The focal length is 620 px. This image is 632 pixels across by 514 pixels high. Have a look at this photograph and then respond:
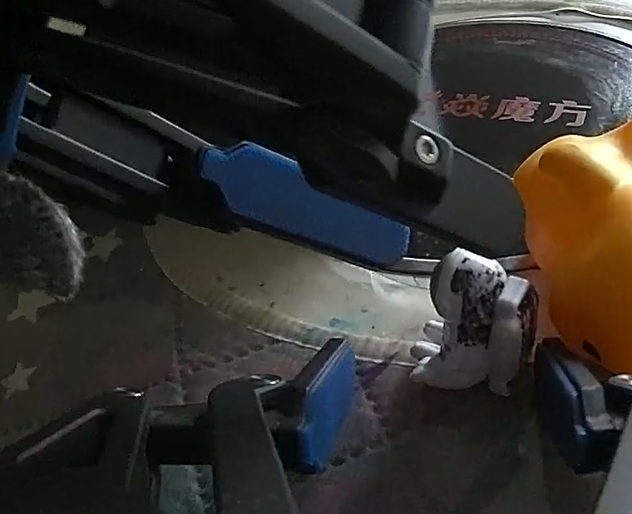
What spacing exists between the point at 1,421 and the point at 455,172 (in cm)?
18.6

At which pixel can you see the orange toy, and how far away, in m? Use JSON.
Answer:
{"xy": [628, 260], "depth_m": 0.134}

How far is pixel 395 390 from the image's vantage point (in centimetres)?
17.8

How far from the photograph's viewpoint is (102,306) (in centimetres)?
23.9

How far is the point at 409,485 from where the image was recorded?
0.154 m

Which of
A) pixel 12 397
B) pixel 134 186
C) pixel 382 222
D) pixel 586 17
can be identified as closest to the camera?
pixel 134 186

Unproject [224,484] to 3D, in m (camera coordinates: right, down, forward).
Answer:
(-0.012, 0.027, 0.071)

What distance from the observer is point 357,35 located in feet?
0.229

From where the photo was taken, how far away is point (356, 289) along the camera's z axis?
217 mm

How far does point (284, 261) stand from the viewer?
23.9 centimetres

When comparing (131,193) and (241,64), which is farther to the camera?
(131,193)

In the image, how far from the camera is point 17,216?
0.285 feet

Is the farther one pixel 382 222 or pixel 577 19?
pixel 577 19

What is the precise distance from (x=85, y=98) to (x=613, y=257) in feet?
0.427

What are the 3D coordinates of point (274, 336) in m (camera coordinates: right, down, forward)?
(-0.014, 0.027, 0.207)

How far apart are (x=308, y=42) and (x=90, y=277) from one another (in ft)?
0.702

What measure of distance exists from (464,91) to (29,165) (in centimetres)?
24.3

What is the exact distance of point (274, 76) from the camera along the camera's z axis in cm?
7.8
